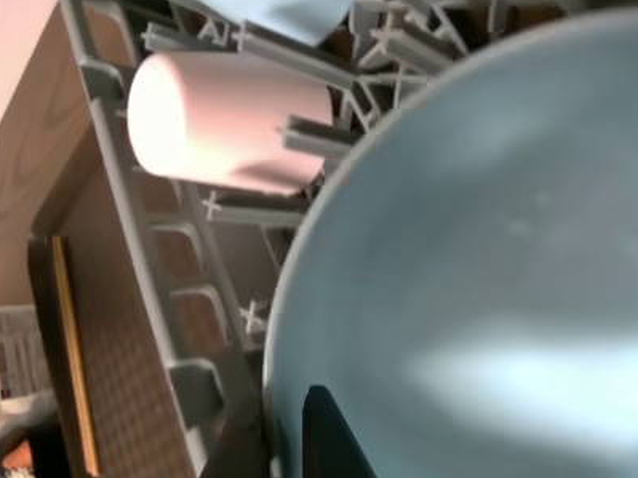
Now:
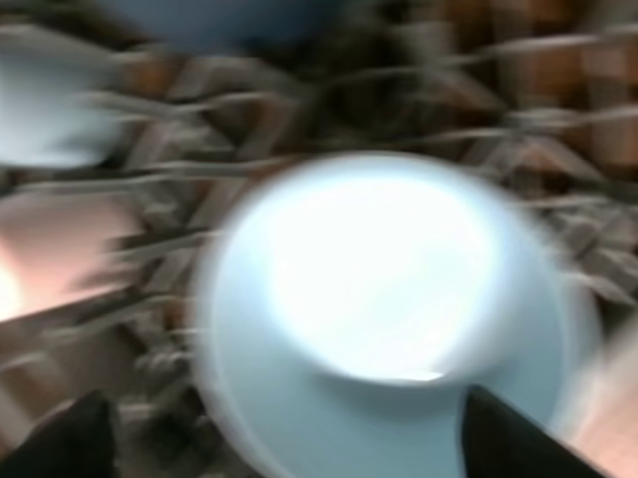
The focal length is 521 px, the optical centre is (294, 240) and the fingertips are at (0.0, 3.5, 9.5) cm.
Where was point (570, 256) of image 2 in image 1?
out of view
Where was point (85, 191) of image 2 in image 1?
[281, 60]
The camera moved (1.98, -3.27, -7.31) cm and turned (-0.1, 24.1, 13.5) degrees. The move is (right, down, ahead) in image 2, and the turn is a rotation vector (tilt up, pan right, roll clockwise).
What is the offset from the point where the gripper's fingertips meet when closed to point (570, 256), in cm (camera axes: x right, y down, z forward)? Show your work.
In image 1: out of view, so can't triangulate
Depth ≈ 25.4 cm
Right of the camera = (x - centre x) · depth / focal length = (570 - 294) · 25.4 / 521 = 13.5 cm
Down from the camera = (y - centre y) · depth / focal length = (256 - 240) · 25.4 / 521 = 0.8 cm
Offset = (right, down, depth) - fingertips = (13.5, 0.8, 25.4) - (0.0, 3.5, 9.5) = (13.5, -2.7, 15.9) cm
If I closed now, would that point be between the fingertips? no
